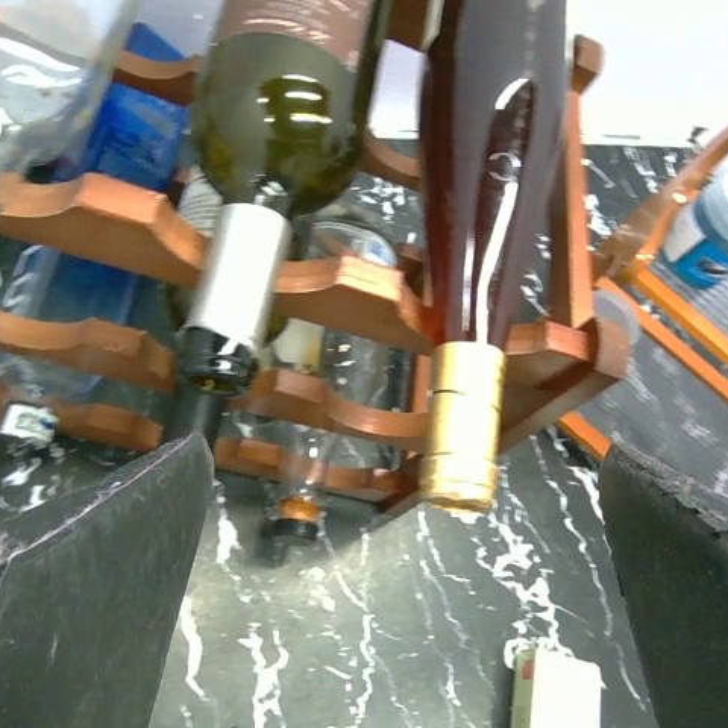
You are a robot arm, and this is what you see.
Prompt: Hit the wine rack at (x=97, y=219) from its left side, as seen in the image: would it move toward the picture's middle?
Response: Yes

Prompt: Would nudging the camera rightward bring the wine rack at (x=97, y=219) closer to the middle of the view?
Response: No

